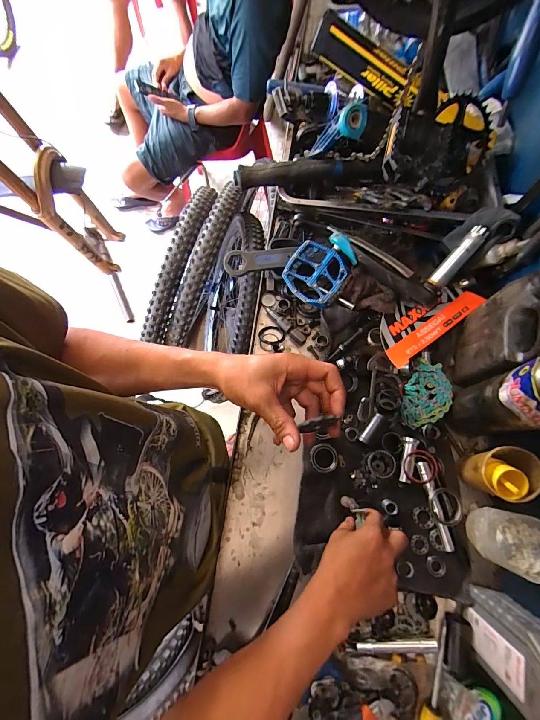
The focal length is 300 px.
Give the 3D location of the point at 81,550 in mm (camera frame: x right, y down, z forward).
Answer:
(-128, 130, 203)

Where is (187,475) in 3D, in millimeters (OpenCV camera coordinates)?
(-106, 150, 386)

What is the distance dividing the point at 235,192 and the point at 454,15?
0.687m

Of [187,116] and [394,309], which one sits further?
[187,116]

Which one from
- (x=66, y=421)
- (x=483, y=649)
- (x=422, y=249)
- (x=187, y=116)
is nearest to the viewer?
(x=66, y=421)

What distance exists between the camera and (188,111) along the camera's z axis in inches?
44.26

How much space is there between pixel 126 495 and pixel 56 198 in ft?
3.424

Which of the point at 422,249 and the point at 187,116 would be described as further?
the point at 187,116

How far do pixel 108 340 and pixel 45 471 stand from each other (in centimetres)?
20.3

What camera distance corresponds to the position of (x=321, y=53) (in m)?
0.485

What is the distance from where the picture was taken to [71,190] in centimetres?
80.3

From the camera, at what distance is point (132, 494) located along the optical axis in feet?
0.895

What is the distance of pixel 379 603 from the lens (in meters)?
0.346

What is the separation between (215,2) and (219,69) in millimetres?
161

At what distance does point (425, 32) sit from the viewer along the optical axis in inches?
12.64

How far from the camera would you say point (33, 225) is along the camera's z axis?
1287 mm

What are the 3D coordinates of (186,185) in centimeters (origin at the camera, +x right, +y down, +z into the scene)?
(-43.9, -91.7, 157.4)

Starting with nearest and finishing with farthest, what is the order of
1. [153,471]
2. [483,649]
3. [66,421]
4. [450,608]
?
[66,421] < [153,471] < [483,649] < [450,608]

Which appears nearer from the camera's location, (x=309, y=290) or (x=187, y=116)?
(x=309, y=290)

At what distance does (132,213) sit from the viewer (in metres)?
1.713

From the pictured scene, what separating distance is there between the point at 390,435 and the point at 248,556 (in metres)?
0.297

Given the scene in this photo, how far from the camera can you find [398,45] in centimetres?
64.6

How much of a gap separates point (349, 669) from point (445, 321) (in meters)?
0.542
